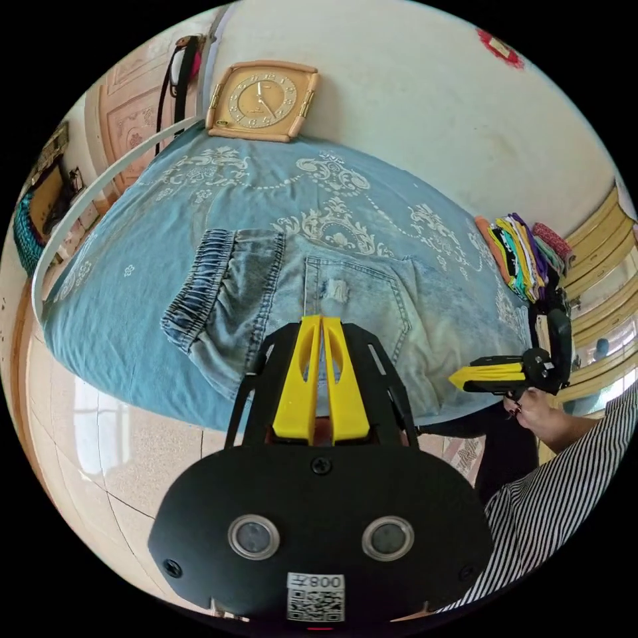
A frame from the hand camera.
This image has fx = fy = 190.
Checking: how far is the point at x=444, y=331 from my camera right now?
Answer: 353 millimeters
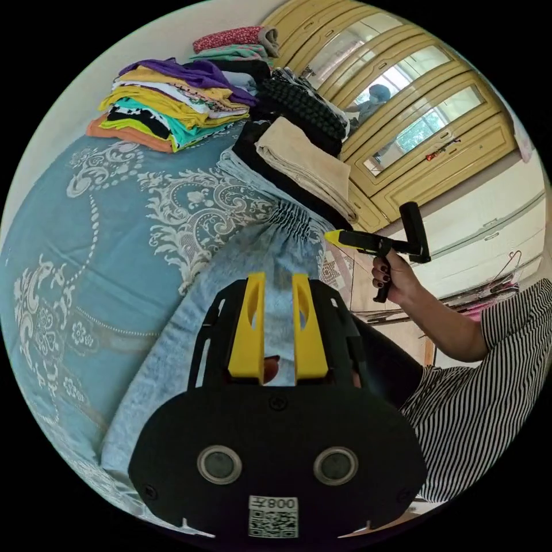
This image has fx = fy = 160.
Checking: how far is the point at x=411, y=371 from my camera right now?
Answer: 283 millimeters
